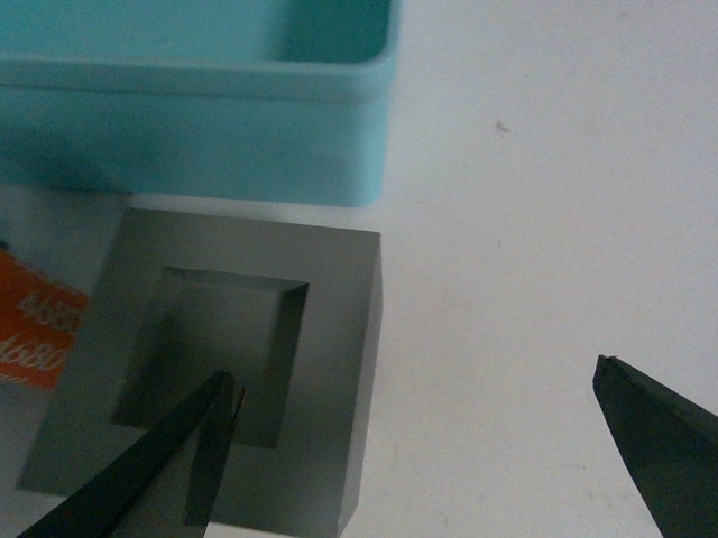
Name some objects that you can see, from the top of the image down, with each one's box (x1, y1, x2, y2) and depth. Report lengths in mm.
gray square block: [20, 210, 381, 537]; 148 mm
orange labeled package: [0, 250, 88, 389]; 169 mm

